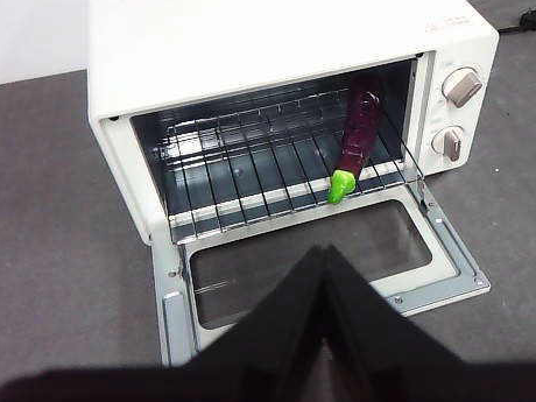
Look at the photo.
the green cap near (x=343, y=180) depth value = 49 cm
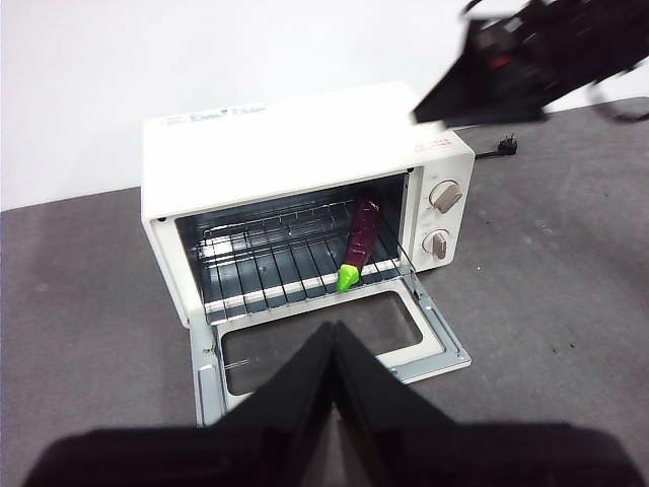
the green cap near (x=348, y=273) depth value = 52 cm
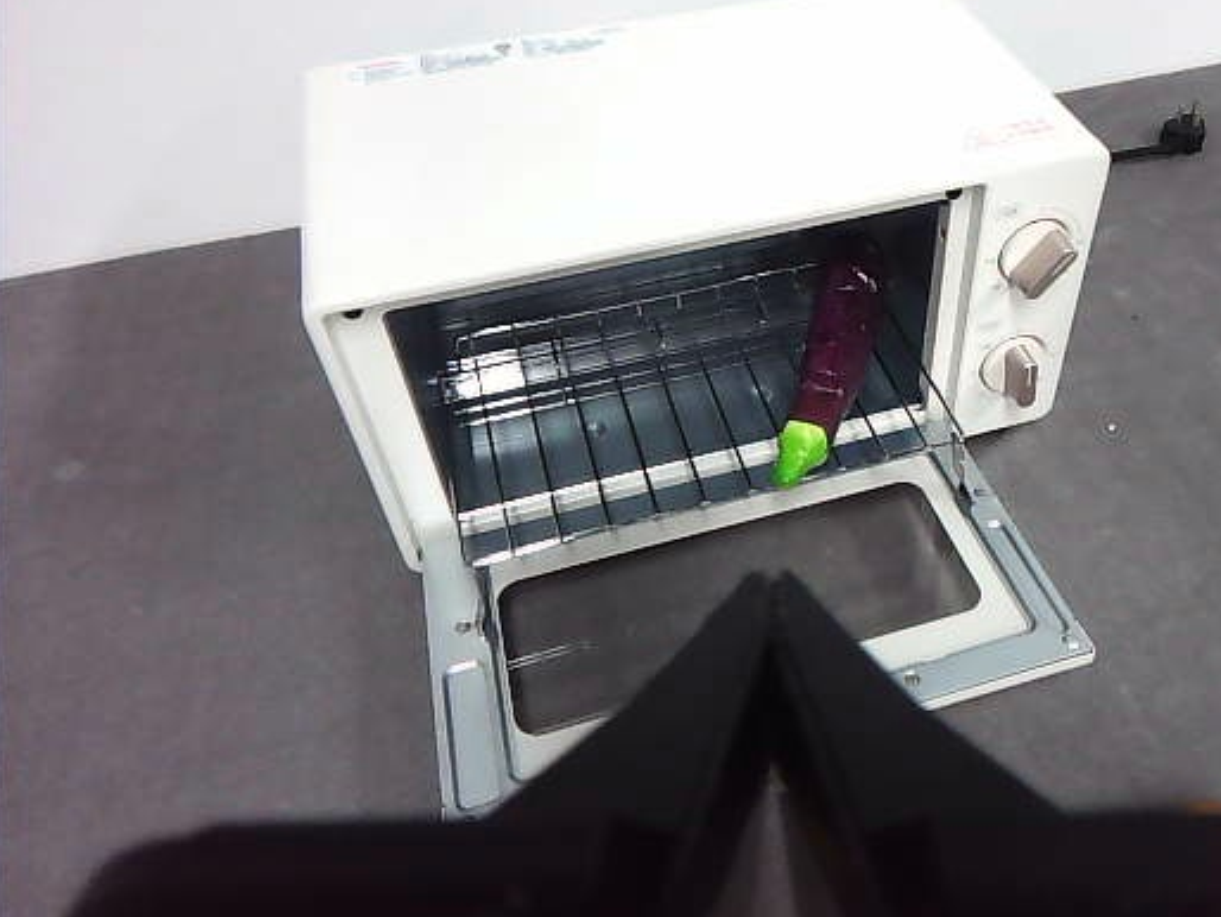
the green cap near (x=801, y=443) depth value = 51 cm
